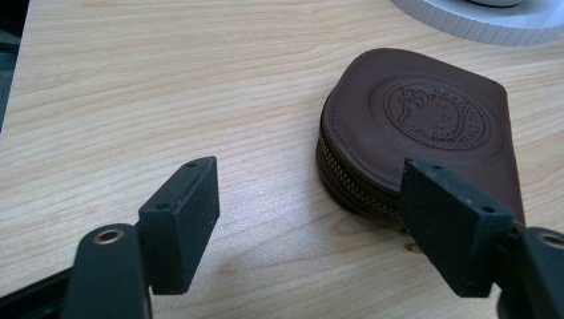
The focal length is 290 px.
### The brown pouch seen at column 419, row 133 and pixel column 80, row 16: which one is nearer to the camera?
the brown pouch seen at column 419, row 133

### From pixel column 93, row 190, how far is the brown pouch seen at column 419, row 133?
roughly 5.9 inches

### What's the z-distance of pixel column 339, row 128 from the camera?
roughly 5.0 inches

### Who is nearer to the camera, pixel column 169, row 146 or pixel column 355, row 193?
pixel column 355, row 193

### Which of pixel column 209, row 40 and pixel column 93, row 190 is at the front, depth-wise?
pixel column 93, row 190

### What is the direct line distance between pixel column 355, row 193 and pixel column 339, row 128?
roughly 1.1 inches

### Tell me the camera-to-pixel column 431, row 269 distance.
roughly 4.9 inches

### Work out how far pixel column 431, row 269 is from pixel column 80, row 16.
roughly 10.8 inches

